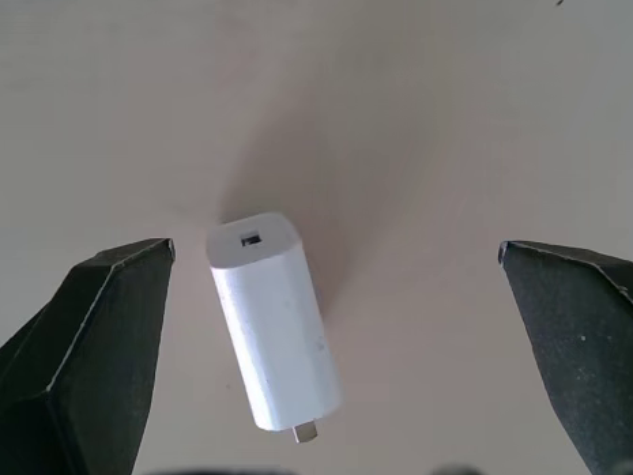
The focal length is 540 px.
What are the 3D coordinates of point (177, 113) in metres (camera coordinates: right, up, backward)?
(-0.038, 0.034, -0.145)

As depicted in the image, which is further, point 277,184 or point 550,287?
point 277,184

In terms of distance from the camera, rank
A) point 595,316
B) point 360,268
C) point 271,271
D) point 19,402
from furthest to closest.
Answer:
point 360,268
point 271,271
point 595,316
point 19,402

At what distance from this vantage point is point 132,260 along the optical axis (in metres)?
0.083

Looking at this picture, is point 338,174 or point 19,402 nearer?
point 19,402

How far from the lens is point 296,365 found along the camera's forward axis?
14.1 cm

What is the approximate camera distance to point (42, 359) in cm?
6.2

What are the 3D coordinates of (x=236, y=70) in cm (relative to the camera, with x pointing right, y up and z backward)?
(-2.2, 4.6, -14.5)

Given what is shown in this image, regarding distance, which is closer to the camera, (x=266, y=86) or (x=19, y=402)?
(x=19, y=402)

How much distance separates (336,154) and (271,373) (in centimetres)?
6.5

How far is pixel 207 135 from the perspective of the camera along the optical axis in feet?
0.488

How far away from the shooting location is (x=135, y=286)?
0.083 m

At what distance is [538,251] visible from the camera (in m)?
0.094

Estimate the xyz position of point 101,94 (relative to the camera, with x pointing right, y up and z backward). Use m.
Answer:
(-0.057, 0.038, -0.137)

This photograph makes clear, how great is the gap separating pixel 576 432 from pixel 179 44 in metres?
0.124

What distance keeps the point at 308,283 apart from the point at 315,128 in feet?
0.154

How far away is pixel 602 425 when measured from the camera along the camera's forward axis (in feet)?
0.257

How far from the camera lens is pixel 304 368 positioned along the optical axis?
142mm

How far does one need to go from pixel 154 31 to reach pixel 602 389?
127mm

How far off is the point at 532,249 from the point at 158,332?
0.227ft

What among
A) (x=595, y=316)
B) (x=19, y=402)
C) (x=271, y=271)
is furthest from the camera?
(x=271, y=271)

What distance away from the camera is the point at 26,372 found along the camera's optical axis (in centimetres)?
6.1
